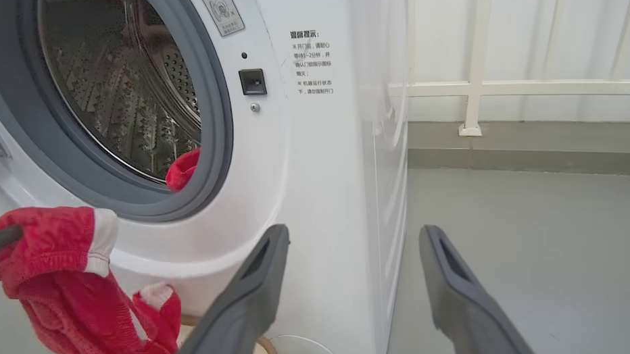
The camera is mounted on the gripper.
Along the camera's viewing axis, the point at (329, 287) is 37.4 cm out.
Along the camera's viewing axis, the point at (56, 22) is 50.0 cm out.
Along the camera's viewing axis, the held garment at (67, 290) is 28.4 cm out.
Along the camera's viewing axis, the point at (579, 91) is 99.4 cm out.
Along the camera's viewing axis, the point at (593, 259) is 64.6 cm out.
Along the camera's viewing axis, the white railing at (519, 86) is 105.8 cm out.
